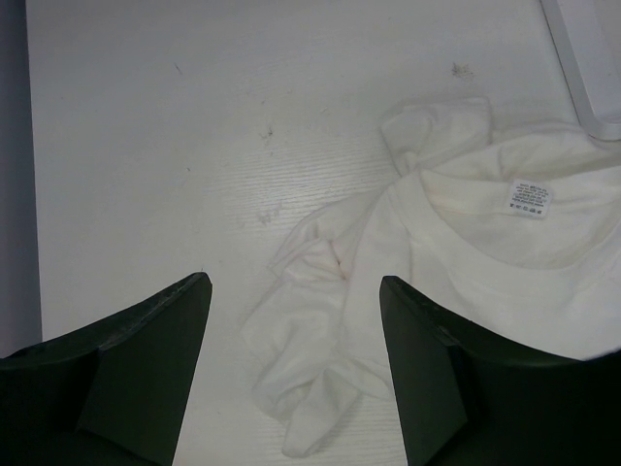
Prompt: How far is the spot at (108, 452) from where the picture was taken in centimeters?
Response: 7.8 centimetres.

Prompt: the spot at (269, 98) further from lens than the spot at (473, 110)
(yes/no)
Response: Yes.

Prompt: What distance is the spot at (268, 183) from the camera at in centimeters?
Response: 38.2 centimetres.

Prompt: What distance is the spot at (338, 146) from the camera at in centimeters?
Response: 37.3 centimetres.

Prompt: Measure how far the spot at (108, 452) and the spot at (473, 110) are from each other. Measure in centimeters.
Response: 36.0 centimetres.

